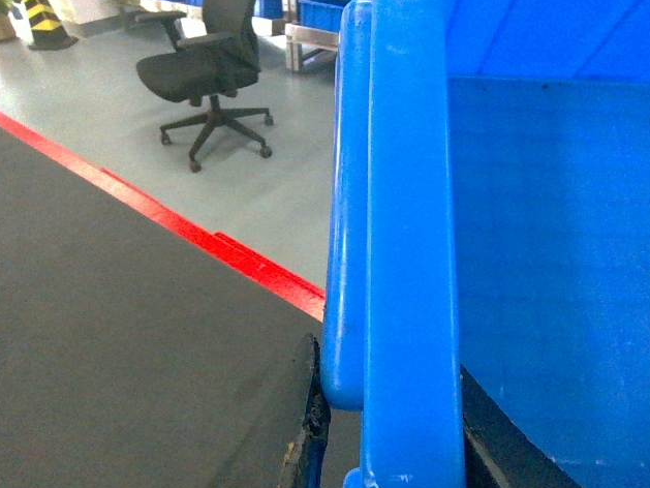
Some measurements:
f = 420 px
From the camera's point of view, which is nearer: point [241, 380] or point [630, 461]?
Point [630, 461].
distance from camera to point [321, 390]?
8.0 centimetres.
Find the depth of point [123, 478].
34.1 centimetres.
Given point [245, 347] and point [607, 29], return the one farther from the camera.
Point [245, 347].
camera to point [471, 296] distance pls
22.9 centimetres.
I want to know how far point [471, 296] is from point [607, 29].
17.2 centimetres.
